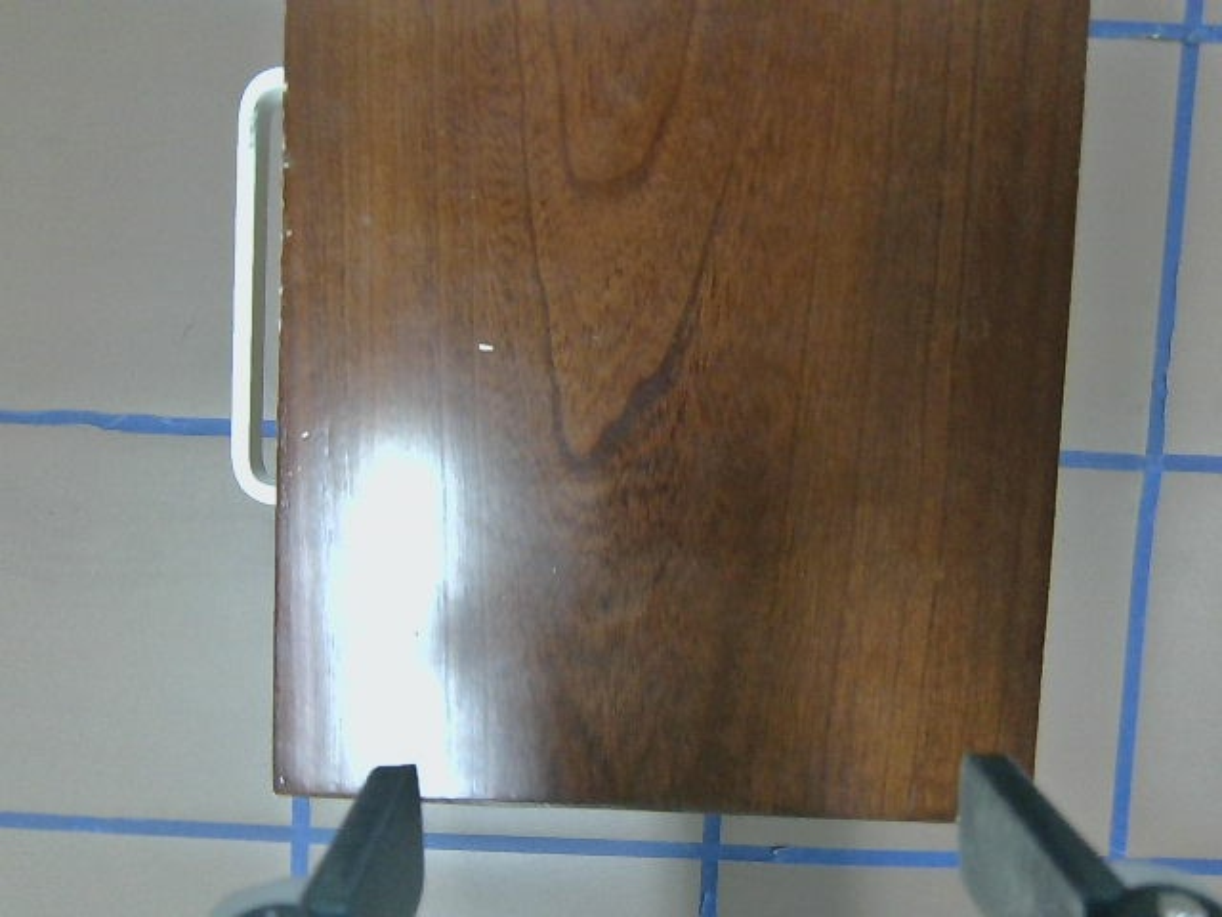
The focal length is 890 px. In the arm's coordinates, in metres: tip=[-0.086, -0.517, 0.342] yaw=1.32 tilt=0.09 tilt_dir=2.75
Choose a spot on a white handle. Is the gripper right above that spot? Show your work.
White handle: pixel (264, 90)
Spot straight below the gripper: (652, 623)
Offset right in the picture ~ -0.142 m
Offset up in the picture ~ 0.195 m
Picture right, in the arm's axes = (cos(yaw), sin(yaw)) = (cos(1.32), sin(1.32)) = (0.248, 0.969)
Picture up, in the arm's axes = (-sin(yaw), cos(yaw)) = (-0.969, 0.248)
Move = offset right * picture right + offset up * picture up = -0.142 * (0.248, 0.969) + 0.195 * (-0.969, 0.248) = (-0.224, -0.089) m
Goal = tip + move = (-0.086, -0.517) + (-0.224, -0.089) = (-0.310, -0.606) m
Distance to move = sqrt((-0.224)**2 + (-0.089)**2) = 0.241 m
Lined up (within 0.02 m)? 0.241 >= 0.02, so no
